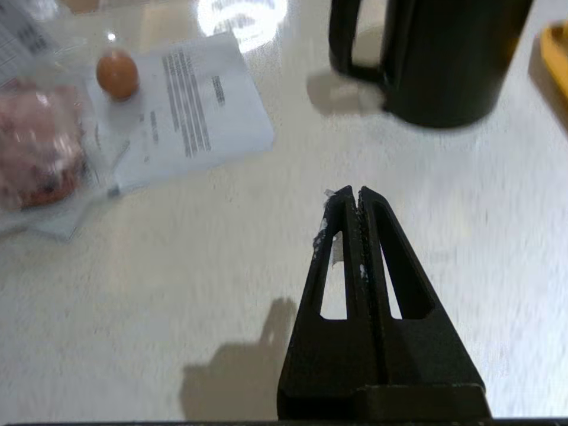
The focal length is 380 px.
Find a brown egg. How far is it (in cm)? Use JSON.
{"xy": [116, 65], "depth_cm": 43.4}
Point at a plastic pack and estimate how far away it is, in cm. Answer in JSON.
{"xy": [37, 167], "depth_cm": 36.3}
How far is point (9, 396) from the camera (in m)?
0.308
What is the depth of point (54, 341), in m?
0.327
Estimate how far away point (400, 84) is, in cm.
37.1
